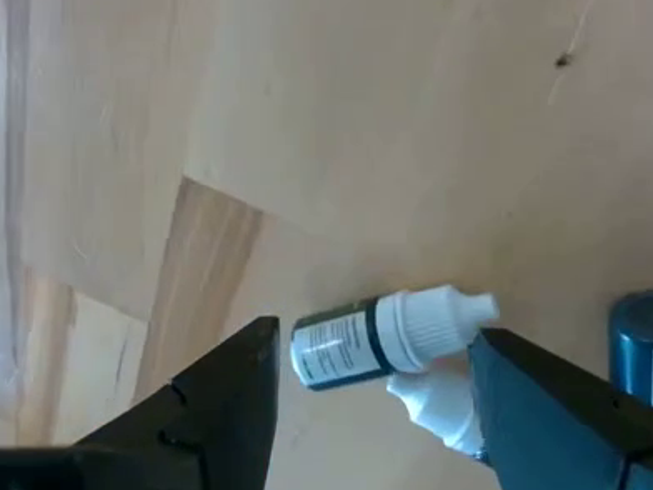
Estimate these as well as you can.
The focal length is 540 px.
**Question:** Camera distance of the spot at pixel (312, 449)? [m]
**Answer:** The spot at pixel (312, 449) appears at a camera distance of 0.163 m.

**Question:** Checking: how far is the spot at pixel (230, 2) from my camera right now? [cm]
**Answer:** The distance between the lens and the spot at pixel (230, 2) is 11.2 cm.

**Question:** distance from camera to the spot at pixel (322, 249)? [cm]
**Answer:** The spot at pixel (322, 249) appears at a camera distance of 13.2 cm.

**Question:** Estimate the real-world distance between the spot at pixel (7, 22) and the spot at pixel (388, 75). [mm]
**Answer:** The real-world distance between the spot at pixel (7, 22) and the spot at pixel (388, 75) is approximately 92 mm.

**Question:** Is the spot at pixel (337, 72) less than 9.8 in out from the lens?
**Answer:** yes

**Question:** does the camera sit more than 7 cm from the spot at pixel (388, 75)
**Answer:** yes

